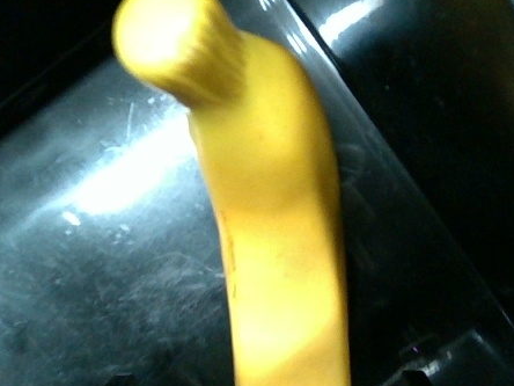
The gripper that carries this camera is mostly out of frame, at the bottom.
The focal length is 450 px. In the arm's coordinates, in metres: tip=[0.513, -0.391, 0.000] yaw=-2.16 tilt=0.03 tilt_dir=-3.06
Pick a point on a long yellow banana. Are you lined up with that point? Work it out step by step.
Long yellow banana: pixel (256, 119)
Going straight down, the gripper lands at: (271, 382)
Error right in the image: about 0.002 m
Error up in the image: about 0.089 m
Image right, in the arm's axes = (cos(yaw), sin(yaw)) = (cos(-2.16), sin(-2.16)) = (-0.556, -0.831)
Image up, in the arm's axes = (-sin(yaw), cos(yaw)) = (0.831, -0.556)
Move = error right * image right + error up * image up = 0.002 * (-0.556, -0.831) + 0.089 * (0.831, -0.556) = (0.073, -0.051) m
New position = tip + move = (0.513, -0.391) + (0.073, -0.051) = (0.586, -0.442) m
Length of the move = sqrt(0.073^2 + (-0.051)^2) = 0.089 m
Lined up (within 0.02 m)? 0.089 >= 0.02, so no
